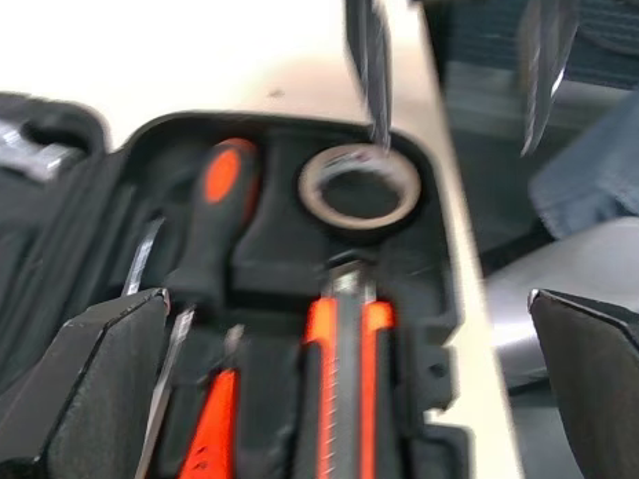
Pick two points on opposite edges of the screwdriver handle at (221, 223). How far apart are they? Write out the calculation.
Real span: about 2.2 cm
Endpoints: (190, 214), (242, 230)
Apparent span = sqrt((242 - 190)^2 + (230 - 214)^2) = 54 px
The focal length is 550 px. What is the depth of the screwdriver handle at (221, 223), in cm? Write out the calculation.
Distance = focal length * real span / apparent span = 550 * 2.2 / 54 = 22.4 cm
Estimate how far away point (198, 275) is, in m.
0.200
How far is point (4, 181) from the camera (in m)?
0.232
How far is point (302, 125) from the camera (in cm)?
24.9
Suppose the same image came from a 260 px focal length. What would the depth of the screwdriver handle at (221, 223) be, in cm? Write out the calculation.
Distance = focal length * real span / apparent span = 260 * 2.2 / 54 = 10.6 cm
